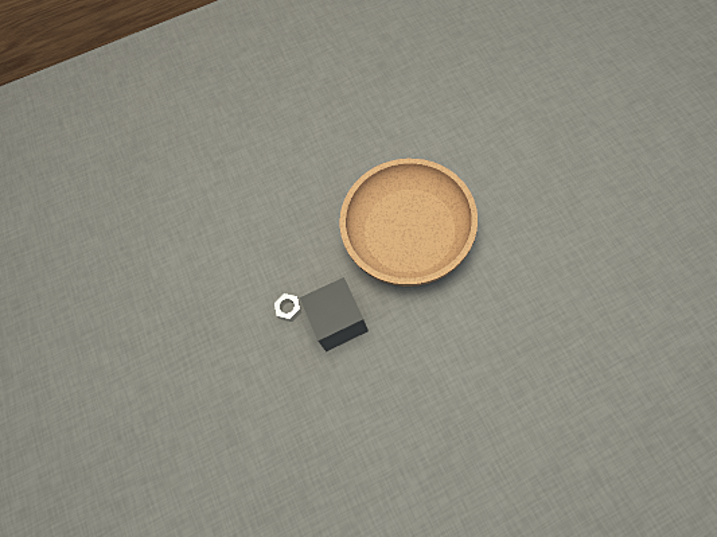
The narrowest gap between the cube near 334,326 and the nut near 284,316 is 0.2 inches.
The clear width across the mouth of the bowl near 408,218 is 3.4 inches.
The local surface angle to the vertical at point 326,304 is 90°.
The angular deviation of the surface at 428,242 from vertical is 90°.
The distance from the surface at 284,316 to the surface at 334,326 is 1.8 inches.
